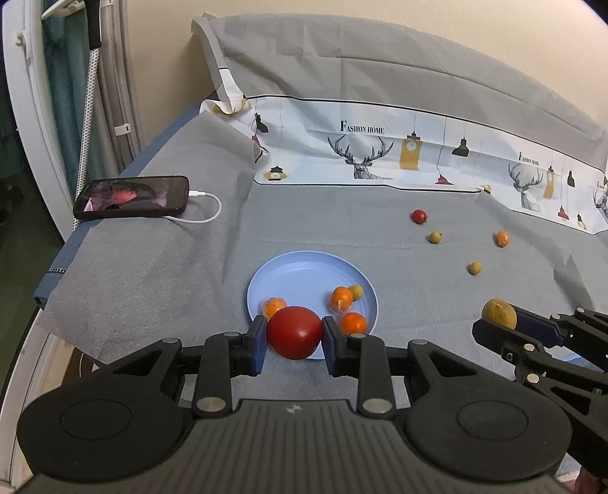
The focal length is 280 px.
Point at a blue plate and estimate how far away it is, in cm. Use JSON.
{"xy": [304, 278], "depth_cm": 45.5}
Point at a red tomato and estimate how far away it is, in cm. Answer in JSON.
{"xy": [294, 330], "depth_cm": 13.4}
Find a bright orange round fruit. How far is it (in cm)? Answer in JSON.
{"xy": [503, 239], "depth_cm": 55.5}
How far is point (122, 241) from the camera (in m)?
0.28
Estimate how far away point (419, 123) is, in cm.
66.7
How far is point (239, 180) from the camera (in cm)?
50.4
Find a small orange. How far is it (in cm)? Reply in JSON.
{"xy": [341, 301], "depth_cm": 39.8}
